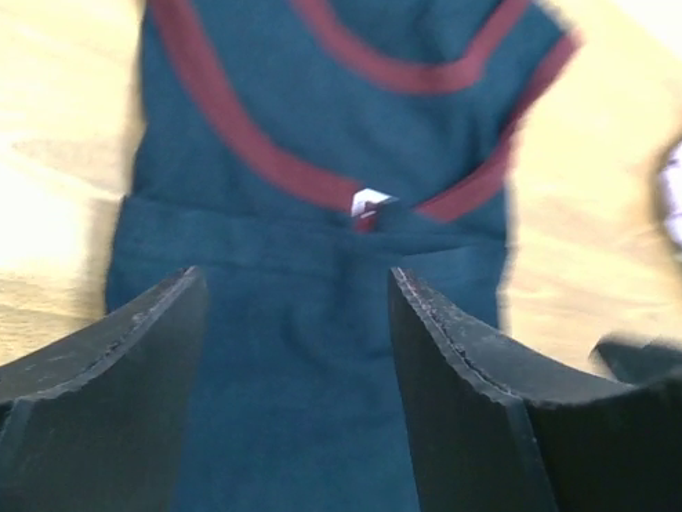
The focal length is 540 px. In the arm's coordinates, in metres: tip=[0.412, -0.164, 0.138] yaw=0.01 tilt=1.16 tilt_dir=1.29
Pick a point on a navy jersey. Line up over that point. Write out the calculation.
Navy jersey: pixel (338, 82)
Going straight down, the gripper lands at: (159, 297)
Offset right in the picture ≈ 0.099 m
Offset up in the picture ≈ 0.128 m
Picture right, in the arm's axes = (cos(yaw), sin(yaw)) = (cos(0.01), sin(0.01)) = (1.000, 0.010)
Picture up, in the arm's axes = (-sin(yaw), cos(yaw)) = (-0.010, 1.000)
Move = offset right × picture right + offset up × picture up = 0.099 × (1.000, 0.010) + 0.128 × (-0.010, 1.000) = (0.098, 0.129) m
New position = tip + move = (0.412, -0.164) + (0.098, 0.129) = (0.510, -0.035) m
Distance to move = √(0.098² + 0.129²) = 0.162 m
Lined up before the move (within 0.02 m)? 0.162 ≥ 0.02, so no
